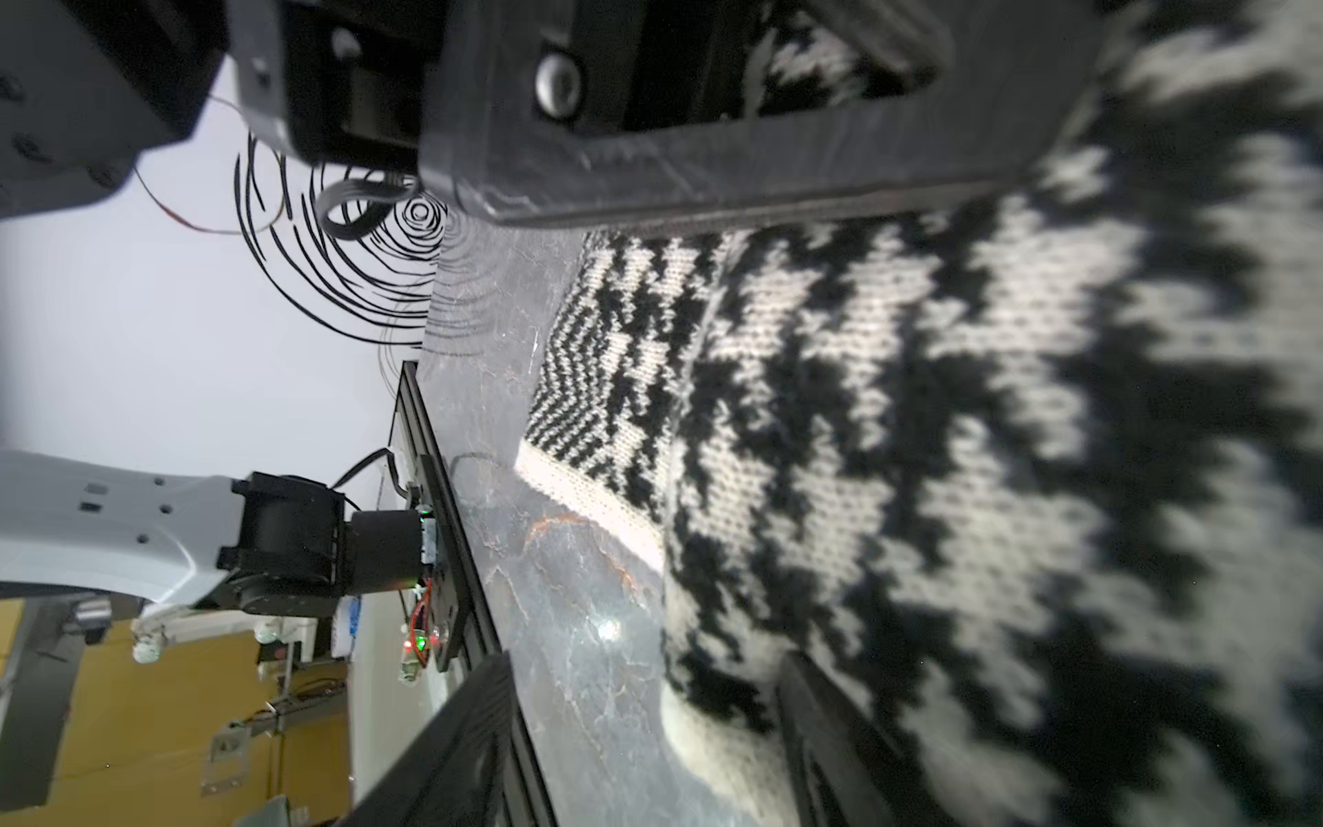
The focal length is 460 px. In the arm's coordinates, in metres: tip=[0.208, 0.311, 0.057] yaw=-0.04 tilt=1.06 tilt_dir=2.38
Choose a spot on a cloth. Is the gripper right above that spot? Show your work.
Cloth: pixel (948, 443)
Spot straight below the gripper: (710, 659)
Gap right in the image ≈ 0.050 m
Gap up in the image ≈ 0.042 m
Image right, in the arm's axes = (cos(yaw), sin(yaw)) = (cos(-0.04), sin(-0.04)) = (0.999, -0.040)
Image up, in the arm's axes = (-sin(yaw), cos(yaw)) = (0.040, 0.999)
Move = gap right · image right + gap up · image up = 0.050 · (0.999, -0.040) + 0.042 · (0.040, 0.999) = (0.052, 0.040) m
Target = tip + move = (0.208, 0.311) + (0.052, 0.040) = (0.260, 0.351) m
Length of the move = √(0.052² + 0.040²) = 0.066 m
Lined up (within 0.02 m)? 0.066 ≥ 0.02, so no
